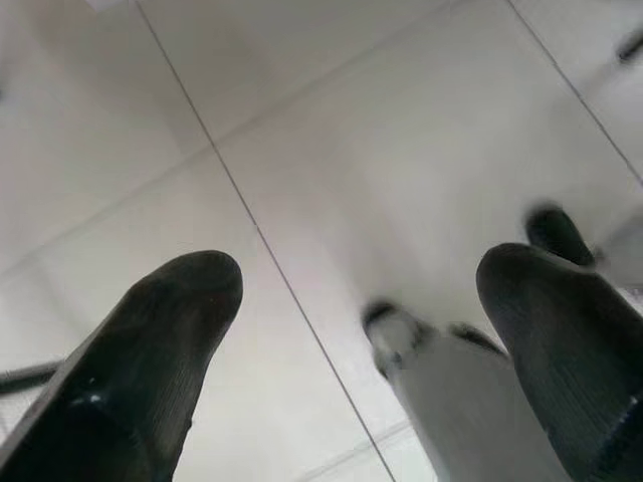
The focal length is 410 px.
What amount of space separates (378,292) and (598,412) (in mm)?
574

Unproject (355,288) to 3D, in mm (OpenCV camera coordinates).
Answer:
(48, 73, 636)

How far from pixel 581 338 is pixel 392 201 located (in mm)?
590

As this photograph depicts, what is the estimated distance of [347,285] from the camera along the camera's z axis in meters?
0.638

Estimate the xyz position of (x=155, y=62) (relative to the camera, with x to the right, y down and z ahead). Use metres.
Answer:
(-0.312, -0.331, 0.747)

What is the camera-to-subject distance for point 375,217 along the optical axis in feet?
2.118

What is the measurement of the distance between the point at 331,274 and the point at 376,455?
0.281 m

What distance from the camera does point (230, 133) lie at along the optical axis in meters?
0.699

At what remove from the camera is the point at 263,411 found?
0.639 meters

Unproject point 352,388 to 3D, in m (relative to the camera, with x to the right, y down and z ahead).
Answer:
(0.043, 0.225, 0.626)

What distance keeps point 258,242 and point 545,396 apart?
605mm

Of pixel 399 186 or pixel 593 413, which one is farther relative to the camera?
pixel 399 186

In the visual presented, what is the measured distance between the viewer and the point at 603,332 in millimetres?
63

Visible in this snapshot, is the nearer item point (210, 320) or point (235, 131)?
point (210, 320)

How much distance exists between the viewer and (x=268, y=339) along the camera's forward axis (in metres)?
0.646

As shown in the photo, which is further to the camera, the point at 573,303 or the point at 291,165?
the point at 291,165

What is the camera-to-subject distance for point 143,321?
0.217ft

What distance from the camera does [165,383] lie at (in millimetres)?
64

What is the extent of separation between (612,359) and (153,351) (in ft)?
0.226

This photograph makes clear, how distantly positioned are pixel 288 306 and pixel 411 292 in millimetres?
192

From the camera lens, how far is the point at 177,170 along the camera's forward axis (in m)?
0.711
